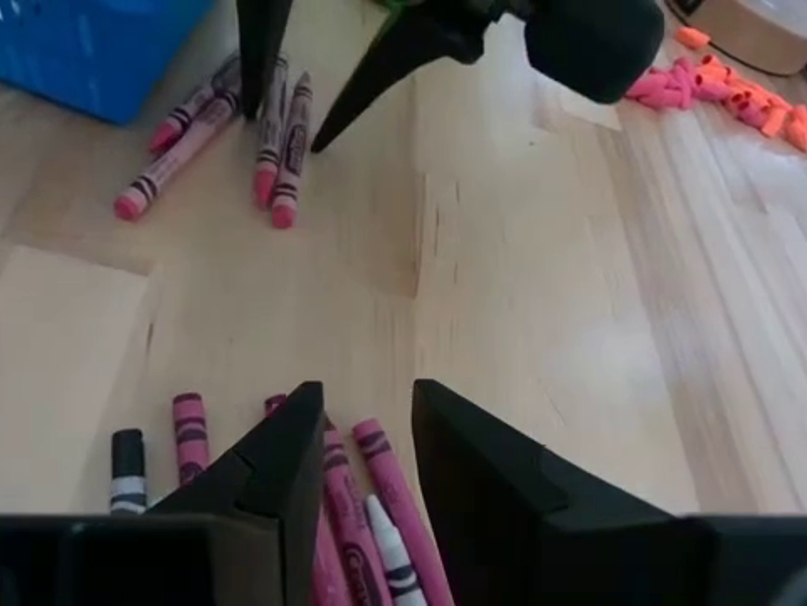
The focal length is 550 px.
**Question:** Looking at this photo's reflection in a mirror, which side of the picture is the pink crayon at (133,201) on, left or right?
**Answer:** right

**Question:** To close up the packing gap between the gripper and the pink crayon, which direction should the pink crayon be pushed, as seen from the camera, left or right?
**Answer:** right

**Question:** Would a small pan to the left move the blue basket at (84,51) closer to the edge of the picture?
**Answer:** no

